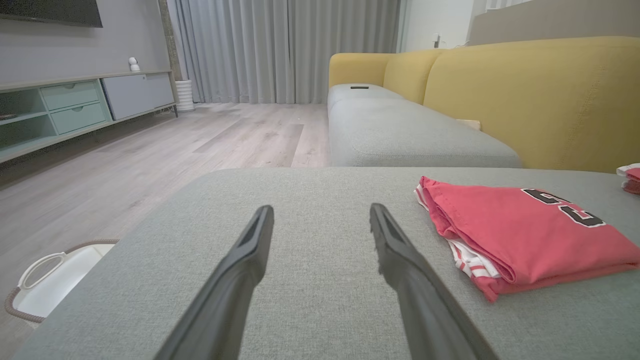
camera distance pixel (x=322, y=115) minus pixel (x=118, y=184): 1.61 m
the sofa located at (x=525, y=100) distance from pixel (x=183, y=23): 4.14 m
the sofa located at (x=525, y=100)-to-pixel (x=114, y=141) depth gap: 1.16 m
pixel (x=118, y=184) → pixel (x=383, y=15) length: 3.63 m
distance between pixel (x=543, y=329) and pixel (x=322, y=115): 2.85 m
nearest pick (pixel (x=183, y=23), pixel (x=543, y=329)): pixel (x=543, y=329)
